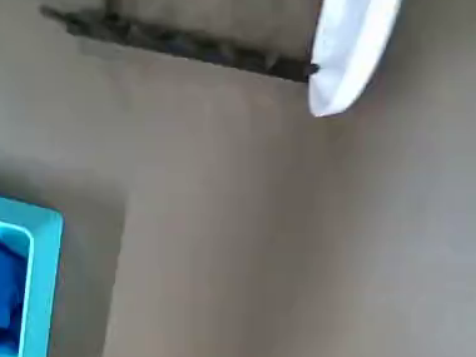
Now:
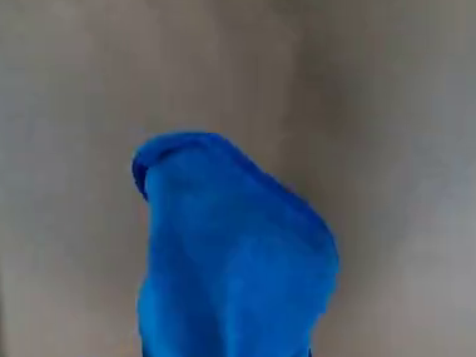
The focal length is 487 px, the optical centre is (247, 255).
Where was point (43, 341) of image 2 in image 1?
[139, 283]
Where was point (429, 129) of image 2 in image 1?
[397, 194]
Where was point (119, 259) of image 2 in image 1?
[199, 240]
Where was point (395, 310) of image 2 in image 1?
[362, 300]
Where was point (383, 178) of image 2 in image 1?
[367, 217]
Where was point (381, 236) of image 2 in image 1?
[361, 252]
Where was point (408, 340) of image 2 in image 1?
[368, 321]
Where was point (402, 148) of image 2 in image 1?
[381, 202]
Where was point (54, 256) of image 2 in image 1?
[160, 231]
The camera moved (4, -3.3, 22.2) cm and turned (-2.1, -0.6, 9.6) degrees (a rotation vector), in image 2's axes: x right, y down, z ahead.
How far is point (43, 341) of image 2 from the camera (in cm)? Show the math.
Same point in image 1: (139, 283)
Lens distortion: small
With the camera's turn undone = (139, 283) rotated by (2.1, 0.6, -9.6) degrees = (149, 282)
Disparity in x = 149 - 43 = 106 px
Pixels from centre = 149 - 247 = -98 px
Depth = (focal length · move right - pixels from centre · move ahead) / disparity = (487 · 4 - (-98) · 22.2) / 106 = (1948 - (-2175.6)) / 106 = 4123.6 / 106 = 38.9 cm
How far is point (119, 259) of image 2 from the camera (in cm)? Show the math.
Same point in image 1: (199, 240)
Lens distortion: small
With the camera's turn undone = (199, 240) rotated by (2.1, 0.6, -9.6) degrees = (201, 230)
Disparity in x = 201 - 119 = 82 px
Pixels from centre = 201 - 247 = -46 px
Depth = (focal length · move right - pixels from centre · move ahead) / disparity = (487 · 4 - (-46) · 22.2) / 82 = (1948 - (-1021.2)) / 82 = 2969.2 / 82 = 36.2 cm
